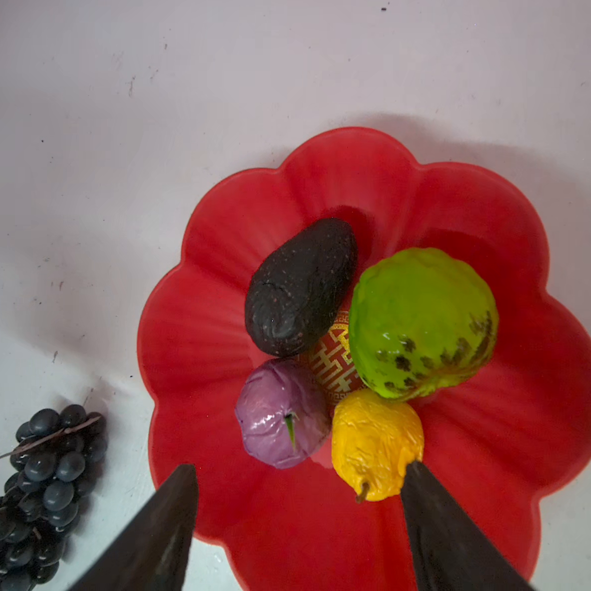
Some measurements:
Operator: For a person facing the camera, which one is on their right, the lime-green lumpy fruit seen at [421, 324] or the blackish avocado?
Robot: the blackish avocado
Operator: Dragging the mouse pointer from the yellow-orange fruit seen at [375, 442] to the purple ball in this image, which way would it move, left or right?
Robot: left
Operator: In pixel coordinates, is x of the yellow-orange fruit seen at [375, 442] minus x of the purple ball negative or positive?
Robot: positive
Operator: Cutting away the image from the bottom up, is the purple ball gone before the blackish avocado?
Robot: yes
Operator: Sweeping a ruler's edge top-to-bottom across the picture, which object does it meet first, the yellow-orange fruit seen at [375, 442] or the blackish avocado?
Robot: the blackish avocado
